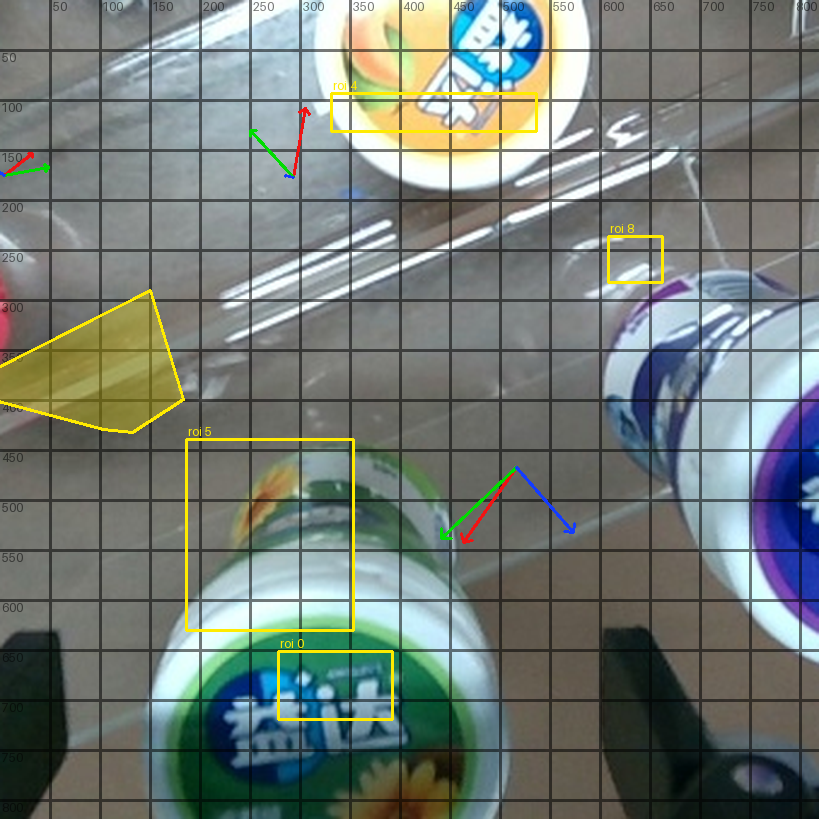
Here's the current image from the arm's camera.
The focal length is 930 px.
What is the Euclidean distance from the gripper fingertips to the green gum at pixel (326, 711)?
About 21 millimetres.
